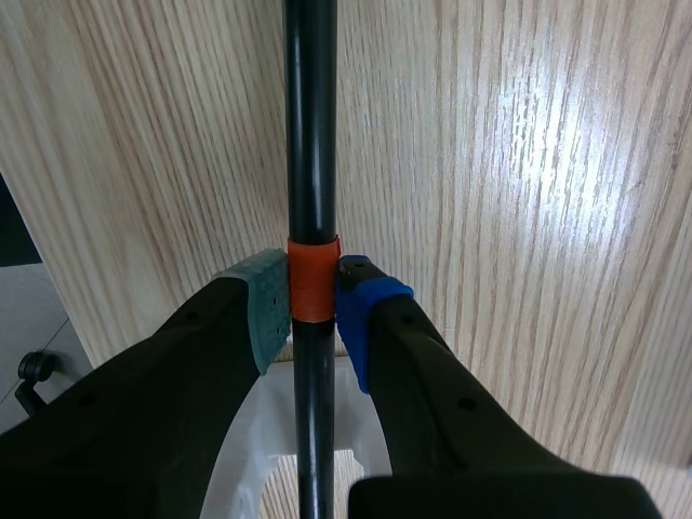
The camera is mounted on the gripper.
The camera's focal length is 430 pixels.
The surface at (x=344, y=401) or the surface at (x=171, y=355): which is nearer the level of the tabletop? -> surface at (x=344, y=401)
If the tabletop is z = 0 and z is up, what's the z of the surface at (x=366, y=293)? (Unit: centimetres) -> 4.4
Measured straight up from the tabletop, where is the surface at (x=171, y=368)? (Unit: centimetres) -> 6.6
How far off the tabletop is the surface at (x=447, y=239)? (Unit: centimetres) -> 0.0
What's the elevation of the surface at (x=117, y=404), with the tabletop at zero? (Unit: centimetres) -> 7.5
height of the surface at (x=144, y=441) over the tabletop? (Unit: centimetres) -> 7.7
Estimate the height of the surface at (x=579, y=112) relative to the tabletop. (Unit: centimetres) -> 0.0
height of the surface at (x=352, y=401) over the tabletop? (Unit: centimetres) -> 1.6
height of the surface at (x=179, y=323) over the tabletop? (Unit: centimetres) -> 5.4
